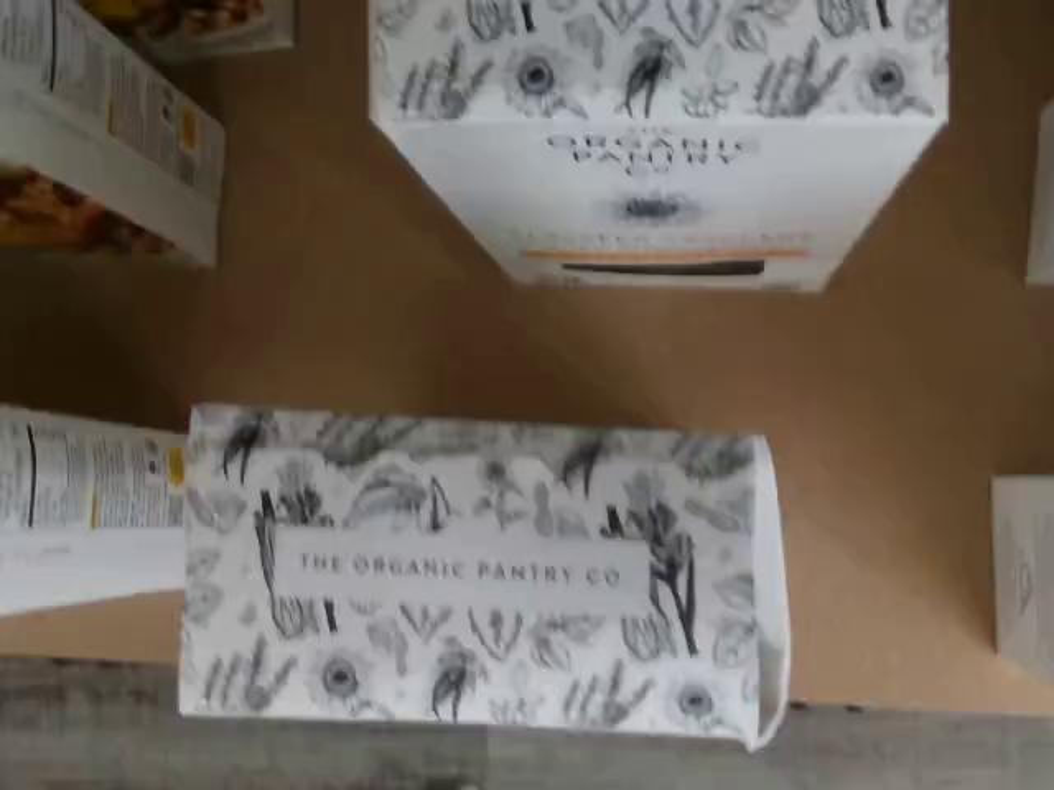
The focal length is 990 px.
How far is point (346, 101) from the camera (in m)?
0.41
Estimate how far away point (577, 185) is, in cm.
25.4
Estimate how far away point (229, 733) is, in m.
0.47
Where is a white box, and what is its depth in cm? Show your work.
Pixel: (613, 140)
Endpoints: (396, 144), (926, 144)
Size in the image = 926 − 396 = 530 px
Actual size ≈ 11.5 cm
Distance = focal length × actual size ÷ size in the image = 990 × 11.5 ÷ 530 = 21.5 cm
